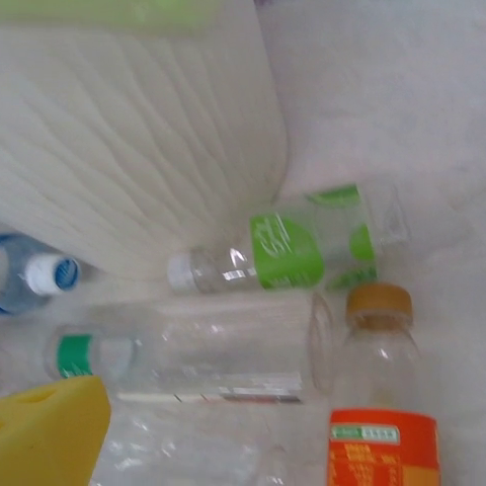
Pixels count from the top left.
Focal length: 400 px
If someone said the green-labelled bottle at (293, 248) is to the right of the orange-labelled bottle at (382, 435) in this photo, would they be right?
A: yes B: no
B
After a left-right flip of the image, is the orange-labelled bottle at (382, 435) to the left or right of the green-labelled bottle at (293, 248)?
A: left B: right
A
